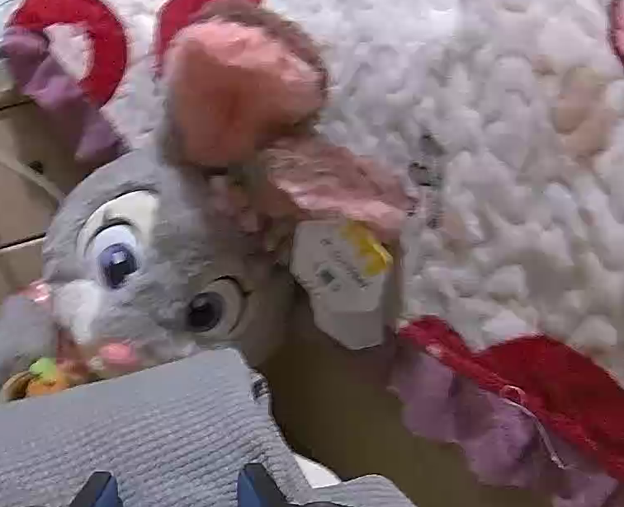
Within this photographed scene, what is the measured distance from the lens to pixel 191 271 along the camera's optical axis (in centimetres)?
44.4

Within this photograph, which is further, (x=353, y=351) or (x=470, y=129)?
(x=353, y=351)

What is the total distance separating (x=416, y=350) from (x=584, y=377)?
126mm

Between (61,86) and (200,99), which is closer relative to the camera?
(200,99)

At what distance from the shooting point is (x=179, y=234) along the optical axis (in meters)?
0.443

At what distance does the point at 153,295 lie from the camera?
1.446ft

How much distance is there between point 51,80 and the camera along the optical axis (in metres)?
0.620

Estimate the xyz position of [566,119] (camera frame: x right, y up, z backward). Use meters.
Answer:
(0.123, 0.066, -0.275)

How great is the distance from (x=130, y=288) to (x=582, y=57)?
1.109ft

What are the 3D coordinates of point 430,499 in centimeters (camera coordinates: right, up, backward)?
(8.5, -16.1, -39.2)

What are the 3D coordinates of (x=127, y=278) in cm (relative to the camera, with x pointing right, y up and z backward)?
(-13.5, -1.7, -44.3)

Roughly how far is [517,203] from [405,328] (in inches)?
4.51

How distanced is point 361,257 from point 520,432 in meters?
0.137

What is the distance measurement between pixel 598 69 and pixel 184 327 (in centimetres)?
33.1

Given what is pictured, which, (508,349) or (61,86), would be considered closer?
(508,349)

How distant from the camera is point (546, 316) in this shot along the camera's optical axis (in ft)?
0.970

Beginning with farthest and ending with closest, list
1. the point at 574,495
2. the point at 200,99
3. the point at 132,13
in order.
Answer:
the point at 132,13 → the point at 200,99 → the point at 574,495

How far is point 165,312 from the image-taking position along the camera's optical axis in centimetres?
44.4

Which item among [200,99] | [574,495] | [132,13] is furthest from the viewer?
[132,13]

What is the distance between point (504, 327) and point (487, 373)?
0.031 metres

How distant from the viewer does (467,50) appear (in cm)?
32.4

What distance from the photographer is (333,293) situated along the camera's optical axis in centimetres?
39.4

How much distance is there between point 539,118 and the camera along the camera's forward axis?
0.289 meters
